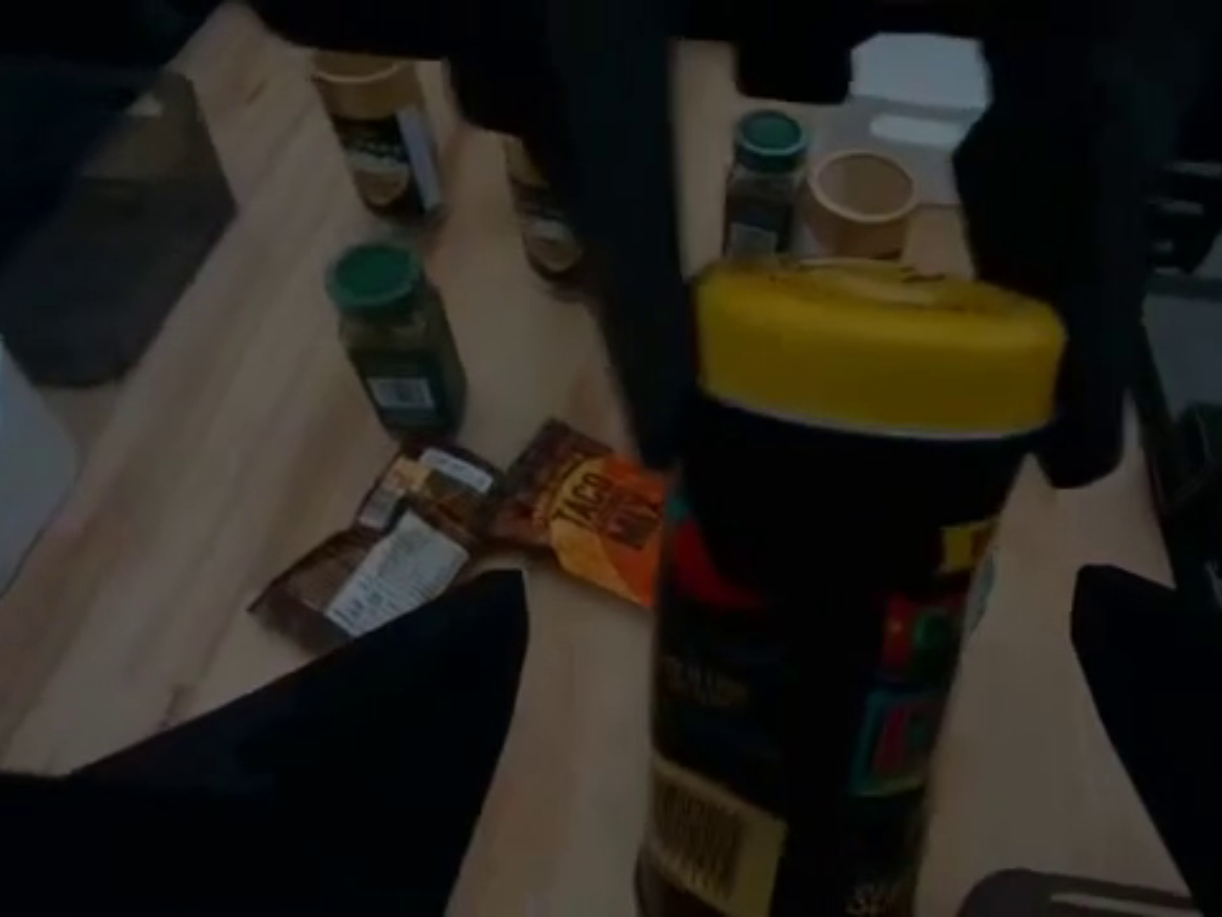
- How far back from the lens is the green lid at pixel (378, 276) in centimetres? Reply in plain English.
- I'd estimate 38 cm.
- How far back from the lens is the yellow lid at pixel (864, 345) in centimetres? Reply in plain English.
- I'd estimate 9 cm.
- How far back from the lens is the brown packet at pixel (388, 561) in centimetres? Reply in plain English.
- I'd estimate 40 cm.
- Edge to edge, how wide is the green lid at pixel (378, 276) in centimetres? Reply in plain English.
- I'd put it at 4 cm.
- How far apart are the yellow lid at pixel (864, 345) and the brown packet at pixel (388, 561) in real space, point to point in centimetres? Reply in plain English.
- I'd say 37 cm.
